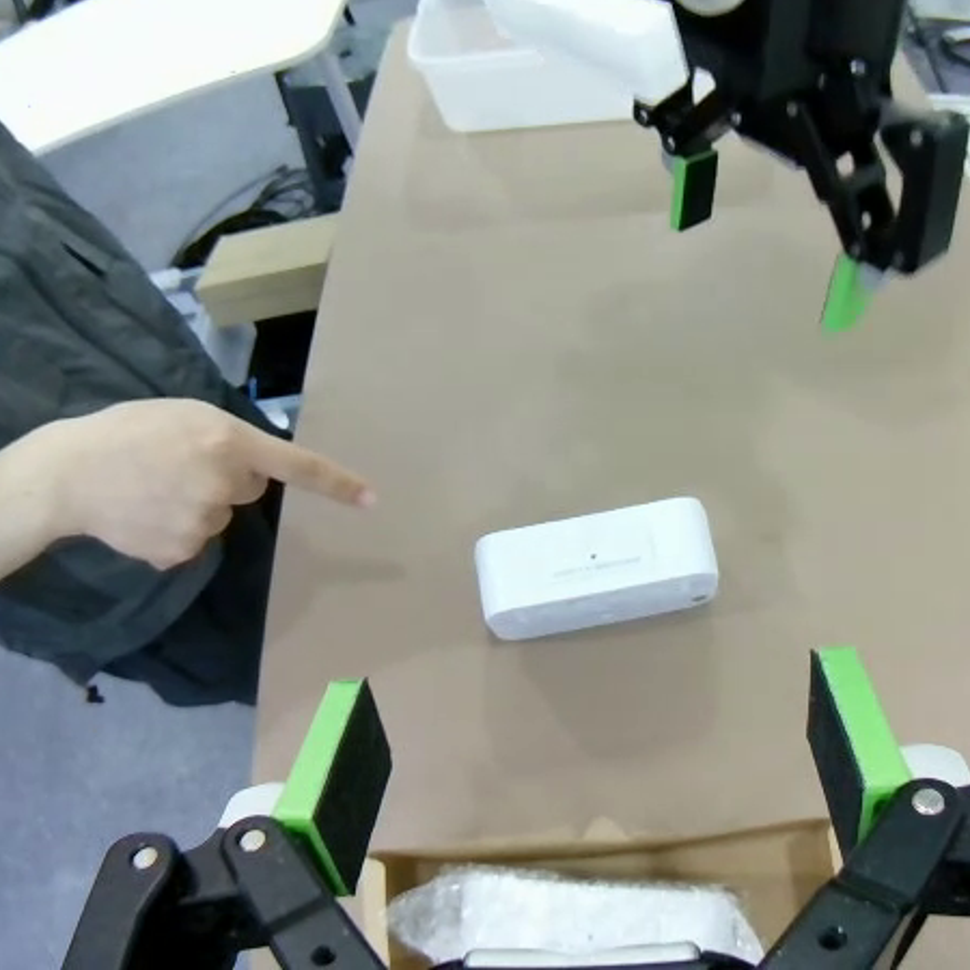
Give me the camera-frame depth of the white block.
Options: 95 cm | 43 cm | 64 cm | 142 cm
43 cm
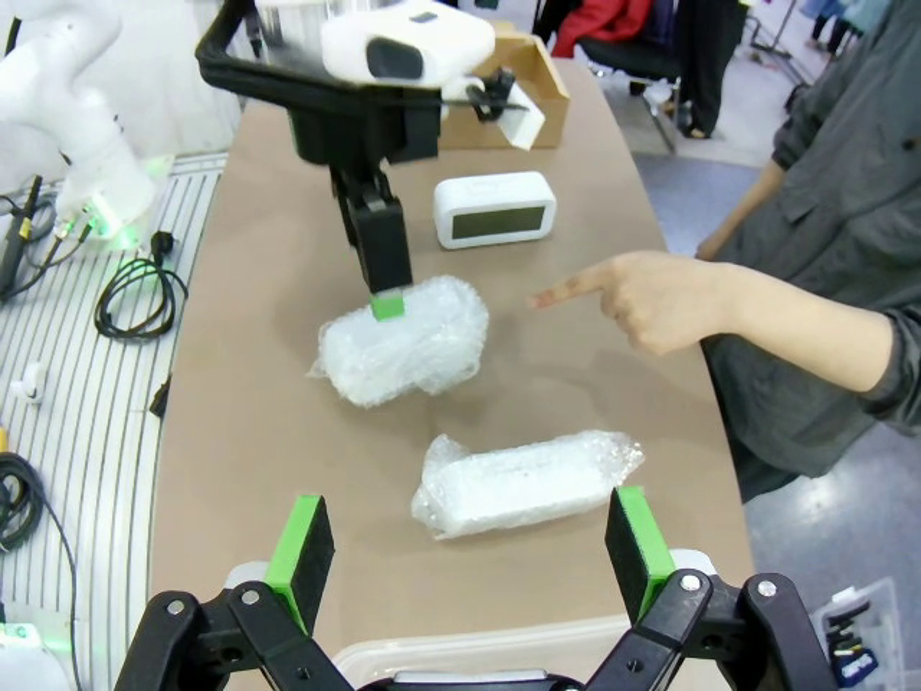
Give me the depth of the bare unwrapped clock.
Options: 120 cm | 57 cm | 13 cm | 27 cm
57 cm
